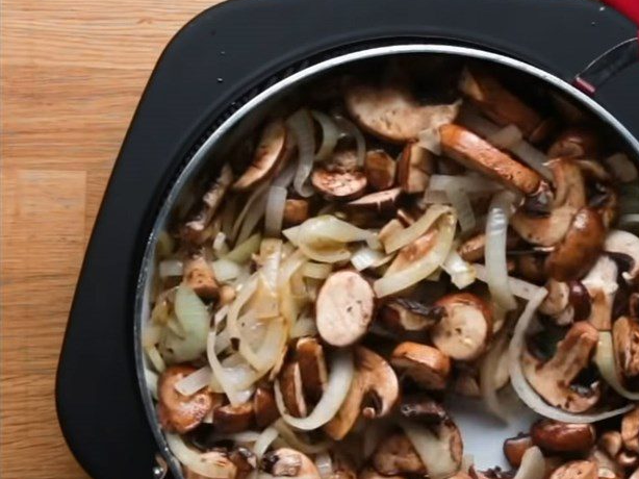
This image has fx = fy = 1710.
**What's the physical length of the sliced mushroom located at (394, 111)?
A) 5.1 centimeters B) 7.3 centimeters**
A

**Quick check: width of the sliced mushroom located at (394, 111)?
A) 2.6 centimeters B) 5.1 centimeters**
A

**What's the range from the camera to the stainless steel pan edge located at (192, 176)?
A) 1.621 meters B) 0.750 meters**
B

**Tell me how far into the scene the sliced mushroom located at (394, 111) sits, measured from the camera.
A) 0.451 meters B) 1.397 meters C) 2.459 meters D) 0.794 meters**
D

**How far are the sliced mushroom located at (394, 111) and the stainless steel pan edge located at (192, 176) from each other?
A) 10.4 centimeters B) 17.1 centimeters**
A

